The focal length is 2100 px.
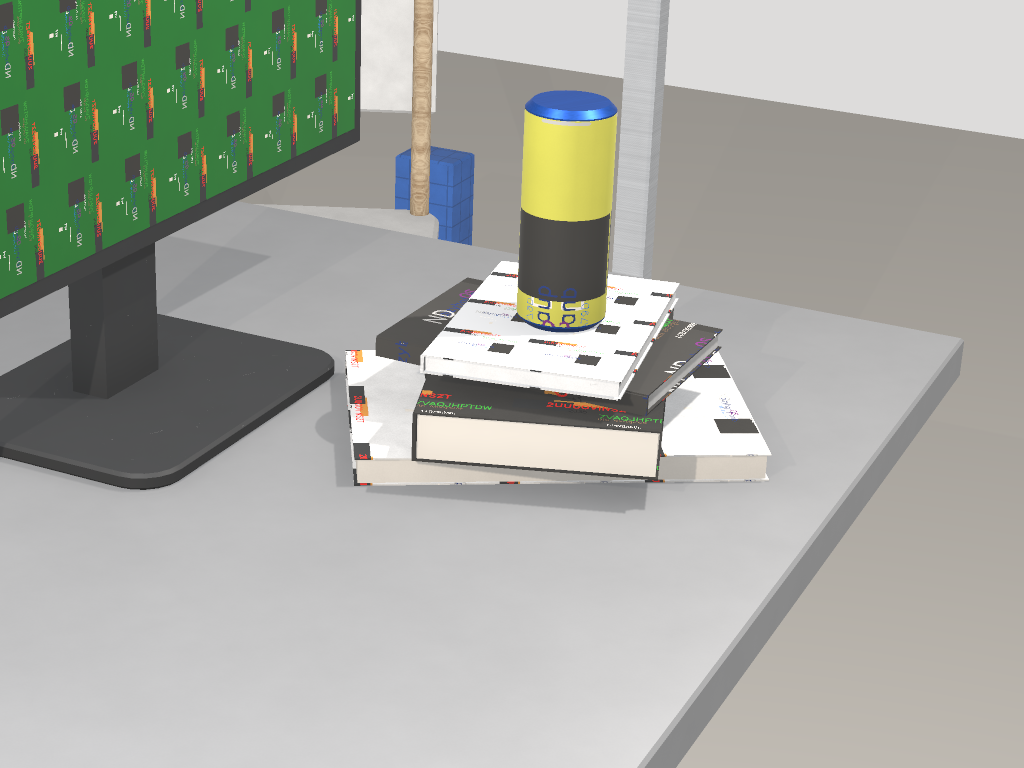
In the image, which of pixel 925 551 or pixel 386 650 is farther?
pixel 925 551

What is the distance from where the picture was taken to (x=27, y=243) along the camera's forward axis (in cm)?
114.9

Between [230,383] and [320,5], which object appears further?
[320,5]

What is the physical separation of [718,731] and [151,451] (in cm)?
159.7

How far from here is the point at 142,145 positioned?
1.232 m

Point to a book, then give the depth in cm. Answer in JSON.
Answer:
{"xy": [549, 356], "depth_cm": 119.7}

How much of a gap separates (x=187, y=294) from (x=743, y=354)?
0.390m

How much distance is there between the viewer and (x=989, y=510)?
3302 millimetres

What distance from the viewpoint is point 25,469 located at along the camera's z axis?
1198 millimetres

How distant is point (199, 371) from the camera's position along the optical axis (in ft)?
4.315

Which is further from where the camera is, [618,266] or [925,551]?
[618,266]

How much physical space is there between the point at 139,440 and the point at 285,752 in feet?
1.076

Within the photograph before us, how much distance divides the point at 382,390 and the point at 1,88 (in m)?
0.304

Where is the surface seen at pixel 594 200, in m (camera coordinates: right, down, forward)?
(0.047, -0.105, 1.201)

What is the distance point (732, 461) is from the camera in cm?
121.5

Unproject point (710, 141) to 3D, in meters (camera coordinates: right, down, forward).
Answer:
(0.489, -0.597, 5.168)

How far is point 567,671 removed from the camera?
3.327 feet

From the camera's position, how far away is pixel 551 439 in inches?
46.28
